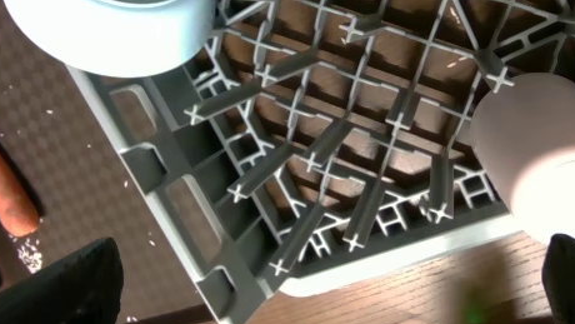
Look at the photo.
Q1. Could you work out how far sideways the hand has to go to line up with the orange carrot at (18, 213)? Use a full sentence.
A1. The left/right gap between the gripper fingers and the orange carrot at (18, 213) measures 318 mm to the left.

Q2. How far in the gripper's pointing direction does the orange carrot at (18, 213) lie beyond the fingertips? Use a full sentence.
A2. The remaining forward travel before the fingers are even with the orange carrot at (18, 213) is 249 mm.

